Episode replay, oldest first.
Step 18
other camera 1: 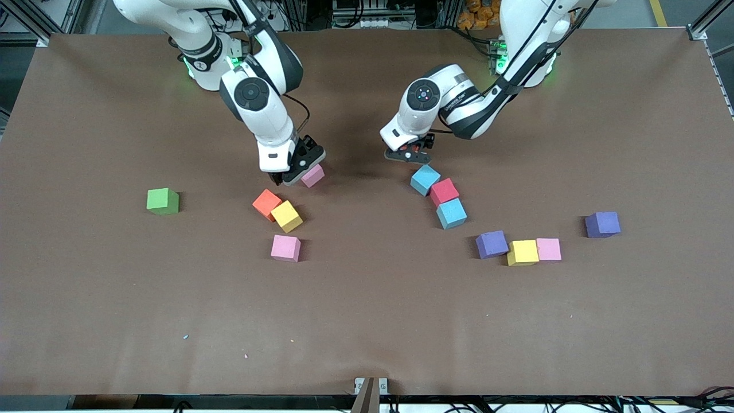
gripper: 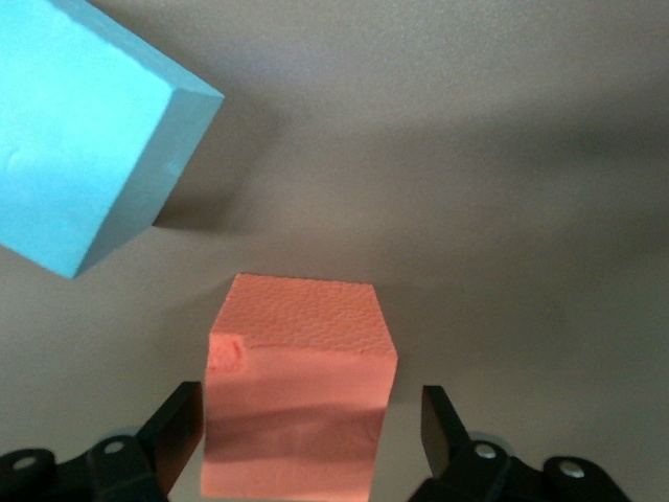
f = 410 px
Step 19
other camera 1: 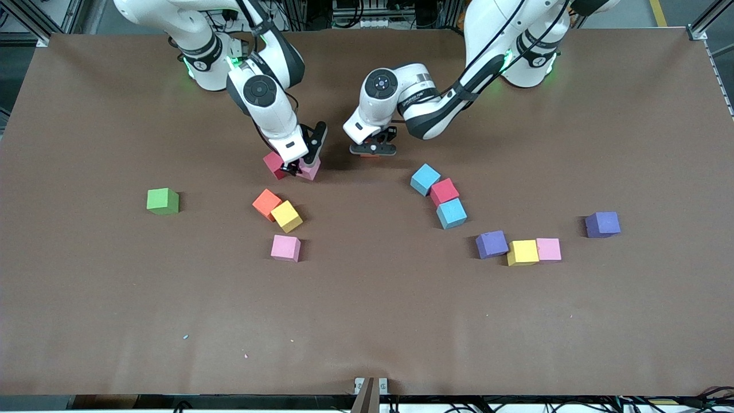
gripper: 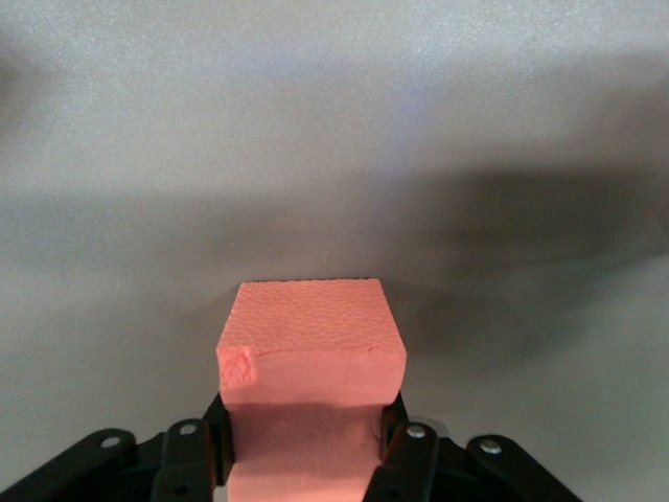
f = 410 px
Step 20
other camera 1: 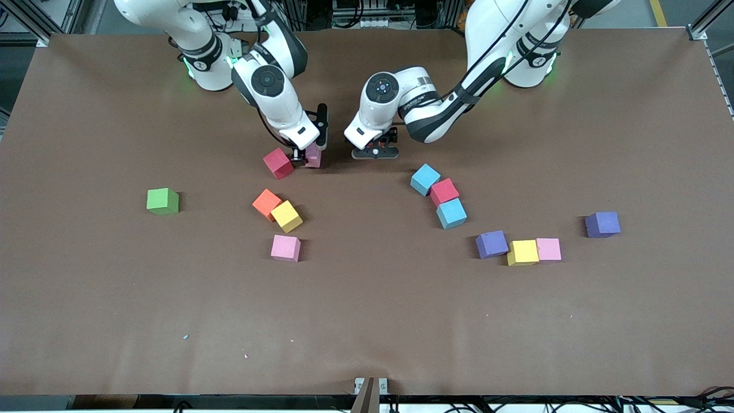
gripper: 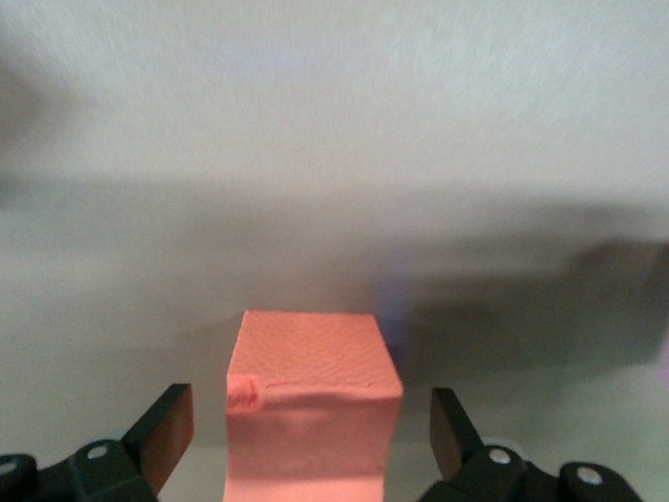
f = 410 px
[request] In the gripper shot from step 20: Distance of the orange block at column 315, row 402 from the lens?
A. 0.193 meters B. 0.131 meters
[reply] B
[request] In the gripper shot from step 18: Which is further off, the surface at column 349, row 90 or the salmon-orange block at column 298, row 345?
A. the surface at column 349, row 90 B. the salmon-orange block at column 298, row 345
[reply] A
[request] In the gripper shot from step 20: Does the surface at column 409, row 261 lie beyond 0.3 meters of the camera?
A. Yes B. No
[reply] B
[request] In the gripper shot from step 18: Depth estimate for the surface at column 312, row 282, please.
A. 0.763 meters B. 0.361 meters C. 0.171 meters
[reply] C
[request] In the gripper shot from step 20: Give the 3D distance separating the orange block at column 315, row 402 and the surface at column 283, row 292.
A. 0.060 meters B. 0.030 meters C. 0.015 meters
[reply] A
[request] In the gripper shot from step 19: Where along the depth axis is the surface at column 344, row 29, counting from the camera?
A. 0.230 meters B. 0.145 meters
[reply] B
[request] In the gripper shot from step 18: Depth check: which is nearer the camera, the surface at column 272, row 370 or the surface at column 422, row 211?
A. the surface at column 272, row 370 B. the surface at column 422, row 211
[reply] A
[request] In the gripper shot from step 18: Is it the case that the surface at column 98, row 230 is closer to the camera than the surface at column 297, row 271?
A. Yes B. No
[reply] A
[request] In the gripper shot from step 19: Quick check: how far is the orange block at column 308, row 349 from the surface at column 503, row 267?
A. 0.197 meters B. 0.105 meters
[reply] B
